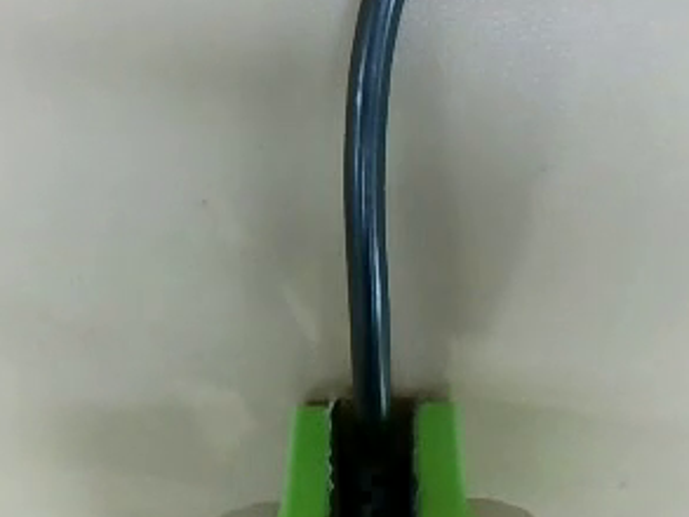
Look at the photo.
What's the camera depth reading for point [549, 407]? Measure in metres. 0.156
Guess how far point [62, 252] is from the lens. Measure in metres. 0.148
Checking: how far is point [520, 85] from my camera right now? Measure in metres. 0.136
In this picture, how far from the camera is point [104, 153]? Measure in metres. 0.142
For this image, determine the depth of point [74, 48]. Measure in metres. 0.136
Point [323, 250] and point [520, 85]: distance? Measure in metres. 0.044
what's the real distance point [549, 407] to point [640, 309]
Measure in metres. 0.025
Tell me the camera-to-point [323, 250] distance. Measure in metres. 0.147
